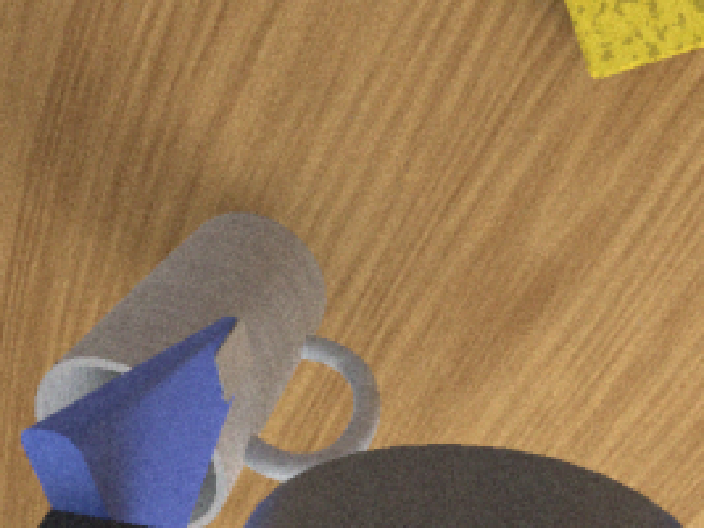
Depth estimate for the mug at column 280, row 328, please. (in centimeters) Leave out the unit.
26.2
Point column 333, row 508 is it farther from camera than point column 626, row 302? True or false?
False
closer one? point column 494, row 376 / point column 531, row 51
point column 531, row 51
Checking: how far is point column 220, row 241 from the mug at column 280, row 328, in centimeters? Leave out the unit.
4.2
I'd like the distance from the camera to point column 272, row 91. (in centimeters) Leave out the unit.
27.9
How far does point column 220, row 241 lie from the point of view of this shot, in centimeters? Leave out the unit.
27.7
Kindly provide the distance between point column 333, row 508 and point column 626, row 302. (in centimeters) Leave out the unit.
23.5
I want to know how far point column 396, row 154 is from the camera. (in centimeters) Leave out the unit.
27.6
